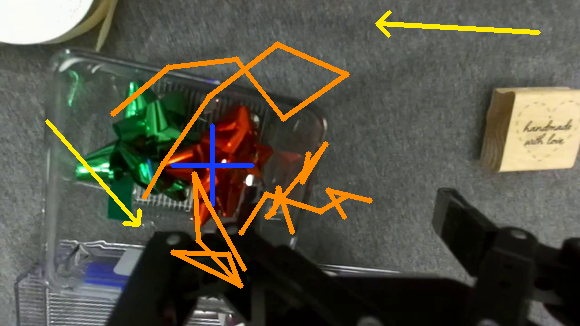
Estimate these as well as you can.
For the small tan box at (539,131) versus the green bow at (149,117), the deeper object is the small tan box.
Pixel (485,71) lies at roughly 21.2 cm from the camera.
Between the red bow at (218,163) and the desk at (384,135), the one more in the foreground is the red bow.
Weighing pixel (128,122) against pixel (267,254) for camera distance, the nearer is pixel (267,254).
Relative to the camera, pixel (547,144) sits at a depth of 20.6 cm.
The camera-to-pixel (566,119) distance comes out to 20.3 cm.
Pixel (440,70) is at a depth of 20.8 cm.
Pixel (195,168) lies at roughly 14.8 cm from the camera.
